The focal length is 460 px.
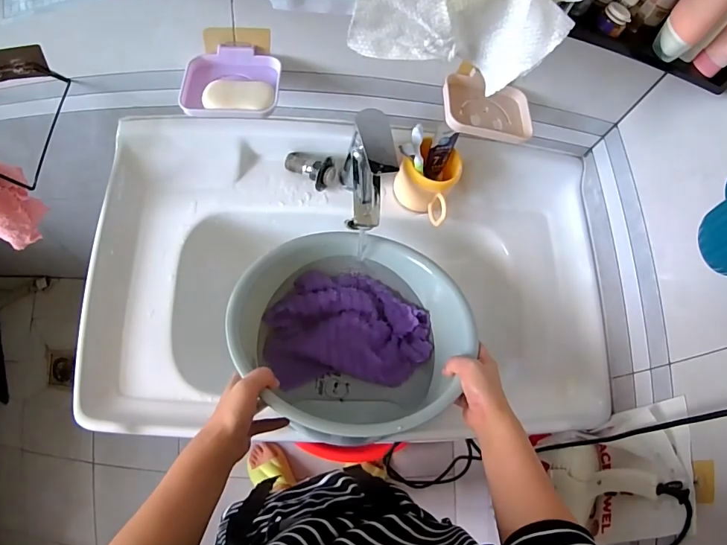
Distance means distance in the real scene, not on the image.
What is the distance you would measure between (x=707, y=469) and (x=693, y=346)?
164mm

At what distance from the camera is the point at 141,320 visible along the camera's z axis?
61.0 centimetres

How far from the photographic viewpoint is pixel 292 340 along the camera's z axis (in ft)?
2.062

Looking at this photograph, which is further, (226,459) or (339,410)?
(339,410)

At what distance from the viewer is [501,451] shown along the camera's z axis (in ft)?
1.426

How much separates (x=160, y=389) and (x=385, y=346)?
1.074 ft

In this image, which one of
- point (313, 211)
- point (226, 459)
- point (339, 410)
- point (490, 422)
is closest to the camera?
point (226, 459)

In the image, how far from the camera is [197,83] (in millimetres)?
528

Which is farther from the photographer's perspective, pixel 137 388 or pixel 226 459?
pixel 137 388

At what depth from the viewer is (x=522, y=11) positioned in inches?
12.53

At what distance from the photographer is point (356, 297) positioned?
2.162 feet

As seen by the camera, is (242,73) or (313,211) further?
(313,211)

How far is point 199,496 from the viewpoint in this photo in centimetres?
37.0

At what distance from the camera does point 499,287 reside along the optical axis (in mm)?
724

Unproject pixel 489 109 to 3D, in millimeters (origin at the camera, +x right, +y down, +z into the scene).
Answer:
(170, -224, 582)

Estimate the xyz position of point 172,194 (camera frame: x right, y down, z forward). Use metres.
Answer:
(-0.300, -0.123, 0.667)

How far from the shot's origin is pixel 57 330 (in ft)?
4.253

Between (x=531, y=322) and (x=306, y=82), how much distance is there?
505 millimetres

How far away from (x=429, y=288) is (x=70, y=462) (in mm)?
1232

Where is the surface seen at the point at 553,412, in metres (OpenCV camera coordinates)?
(0.287, 0.211, 0.627)

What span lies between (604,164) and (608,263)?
6.70 inches

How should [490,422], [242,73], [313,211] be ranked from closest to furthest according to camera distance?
[490,422], [242,73], [313,211]

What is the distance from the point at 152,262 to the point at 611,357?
0.732m
